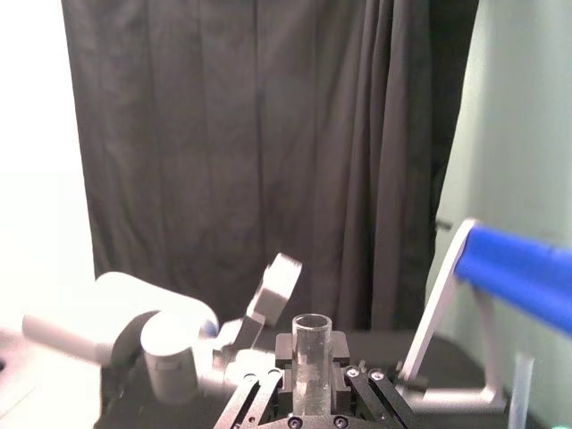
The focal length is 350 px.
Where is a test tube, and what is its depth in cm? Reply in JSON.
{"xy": [305, 366], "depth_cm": 14.8}
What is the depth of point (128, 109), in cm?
122.7
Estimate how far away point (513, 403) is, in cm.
40.9
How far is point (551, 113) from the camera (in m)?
0.813
